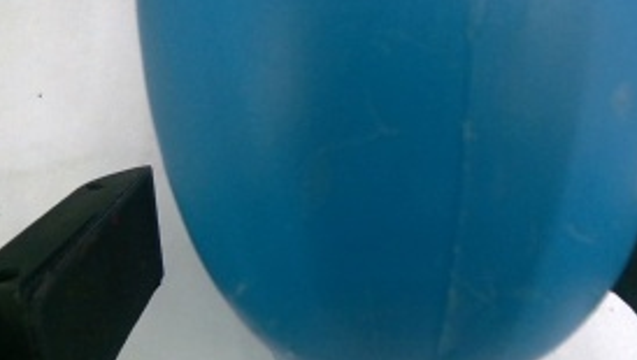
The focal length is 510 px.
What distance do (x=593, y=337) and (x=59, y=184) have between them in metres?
0.213

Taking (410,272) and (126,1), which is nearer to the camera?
(410,272)

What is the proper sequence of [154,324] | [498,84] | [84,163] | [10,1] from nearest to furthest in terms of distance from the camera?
1. [498,84]
2. [154,324]
3. [84,163]
4. [10,1]

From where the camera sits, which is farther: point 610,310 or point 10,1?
point 10,1

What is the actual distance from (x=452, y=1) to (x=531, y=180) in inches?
0.54

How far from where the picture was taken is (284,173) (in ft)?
0.117

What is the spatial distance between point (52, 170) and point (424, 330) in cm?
20.2

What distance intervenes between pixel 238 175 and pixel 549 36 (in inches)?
0.92

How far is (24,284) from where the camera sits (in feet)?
0.195

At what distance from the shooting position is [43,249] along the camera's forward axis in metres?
0.066

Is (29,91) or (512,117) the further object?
(29,91)

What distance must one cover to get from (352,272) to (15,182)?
0.206 meters

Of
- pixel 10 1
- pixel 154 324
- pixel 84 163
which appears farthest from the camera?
pixel 10 1

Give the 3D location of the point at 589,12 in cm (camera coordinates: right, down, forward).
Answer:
(1.8, -1.1, 3.2)

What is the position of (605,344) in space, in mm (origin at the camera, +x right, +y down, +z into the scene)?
(106, 61, 184)

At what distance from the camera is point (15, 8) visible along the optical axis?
0.236 m

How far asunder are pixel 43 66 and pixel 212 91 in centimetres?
22.4

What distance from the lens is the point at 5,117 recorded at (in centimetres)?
21.5

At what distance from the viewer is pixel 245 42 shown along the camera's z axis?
0.112 feet

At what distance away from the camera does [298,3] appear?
3.2cm

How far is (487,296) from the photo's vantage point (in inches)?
1.56

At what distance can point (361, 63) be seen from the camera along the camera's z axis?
3.2 cm

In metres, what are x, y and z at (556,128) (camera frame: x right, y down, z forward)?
(0.016, -0.004, 0.034)
